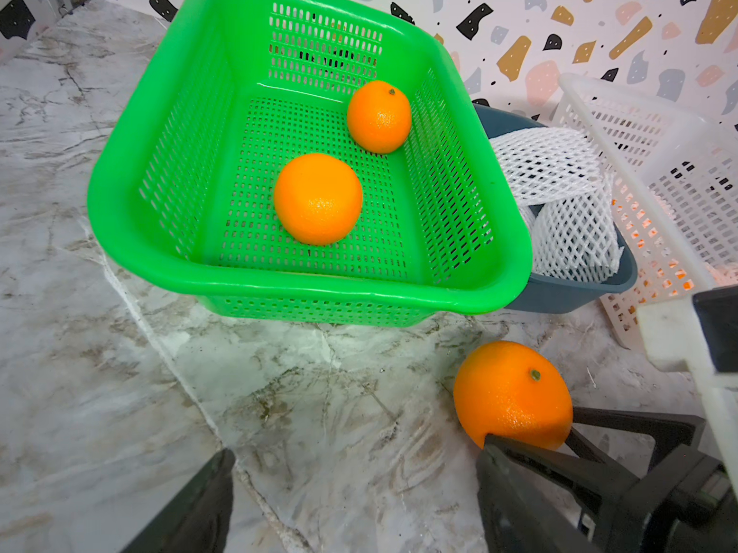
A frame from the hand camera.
<question>Which way, up or down in the image, would the green basket at (x=259, y=67) have to slide to end up at the dark blue bin at (x=550, y=302)?</question>
<answer>down</answer>
<question>Answer right or left: where is the green basket at (x=259, y=67) relative to the dark blue bin at (x=550, y=302) in the photo?</question>
<answer>left</answer>
